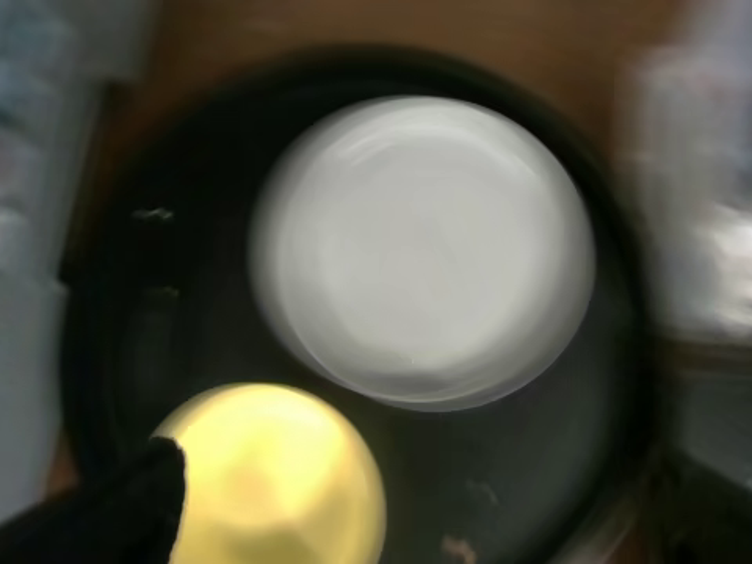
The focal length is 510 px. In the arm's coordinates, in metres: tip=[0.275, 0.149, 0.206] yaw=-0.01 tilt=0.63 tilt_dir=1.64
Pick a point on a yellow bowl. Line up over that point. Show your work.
Yellow bowl: pixel (285, 498)
Where the gripper would land: (430, 410)
Error right in the picture ≈ -0.080 m
Error up in the picture ≈ -0.048 m
Picture right, in the arm's axes = (cos(yaw), sin(yaw)) = (cos(-0.01), sin(-0.01)) = (1.000, -0.010)
Picture up, in the arm's axes = (-sin(yaw), cos(yaw)) = (0.010, 1.000)
Move = error right · picture right + error up · picture up = -0.080 · (1.000, -0.010) + (-0.048) · (0.010, 1.000) = (-0.080, -0.047) m
New position = tip + move = (0.275, 0.149) + (-0.080, -0.047) = (0.195, 0.102) m
Distance to move = √((-0.080)² + (-0.047)²) = 0.093 m
Lined up to begin with (within 0.02 m)? 0.093 ≥ 0.02, so no
